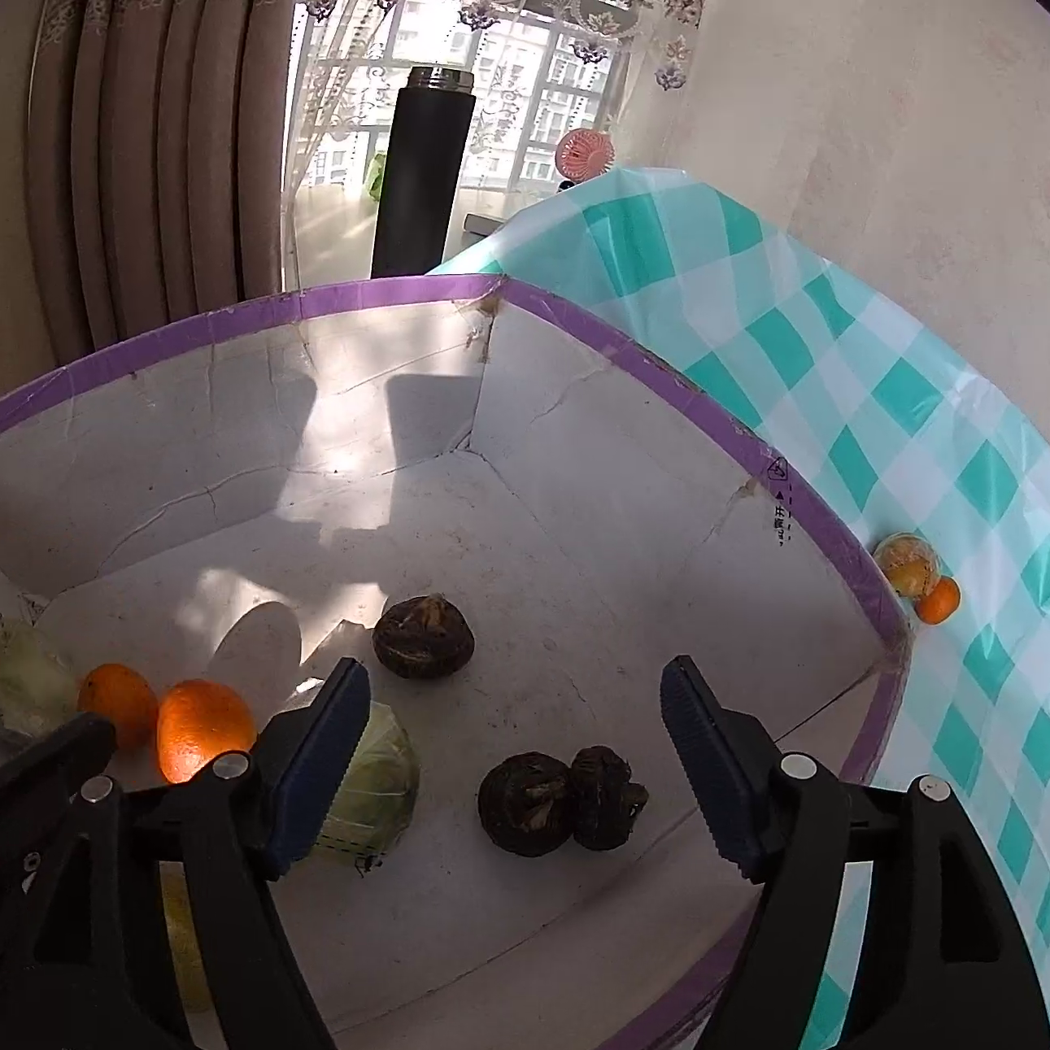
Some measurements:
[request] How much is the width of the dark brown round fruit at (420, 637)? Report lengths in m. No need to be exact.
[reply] I'd estimate 0.04 meters.
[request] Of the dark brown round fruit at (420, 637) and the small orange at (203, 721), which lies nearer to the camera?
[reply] The small orange sits closer.
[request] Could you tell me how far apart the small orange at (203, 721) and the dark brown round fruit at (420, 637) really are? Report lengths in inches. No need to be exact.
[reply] Around 4 inches.
